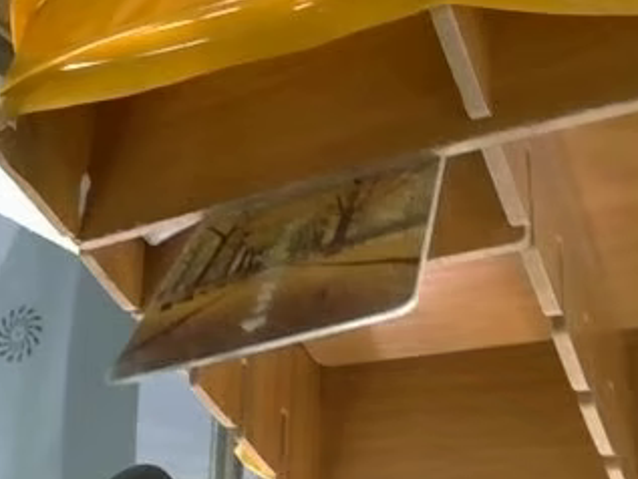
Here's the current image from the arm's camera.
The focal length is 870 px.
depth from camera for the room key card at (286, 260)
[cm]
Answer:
15.2 cm
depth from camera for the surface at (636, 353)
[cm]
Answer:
25.8 cm
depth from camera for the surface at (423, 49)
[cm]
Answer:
17.6 cm
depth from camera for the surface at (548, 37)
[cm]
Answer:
16.1 cm
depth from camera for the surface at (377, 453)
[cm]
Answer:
27.7 cm
